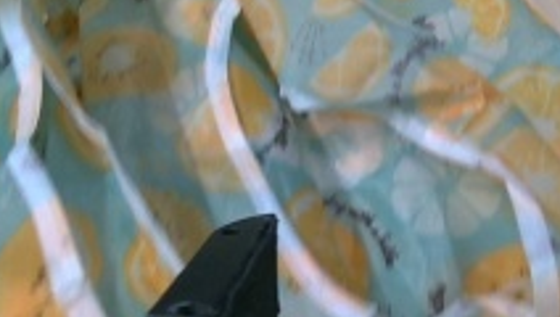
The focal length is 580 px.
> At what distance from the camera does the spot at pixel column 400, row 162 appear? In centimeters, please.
22.3
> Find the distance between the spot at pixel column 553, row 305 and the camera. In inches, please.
5.9
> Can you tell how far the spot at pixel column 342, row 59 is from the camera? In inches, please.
8.9
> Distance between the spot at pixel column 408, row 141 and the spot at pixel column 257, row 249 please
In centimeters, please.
14.7
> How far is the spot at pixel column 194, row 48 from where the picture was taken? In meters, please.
0.239
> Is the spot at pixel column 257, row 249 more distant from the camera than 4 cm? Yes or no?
yes
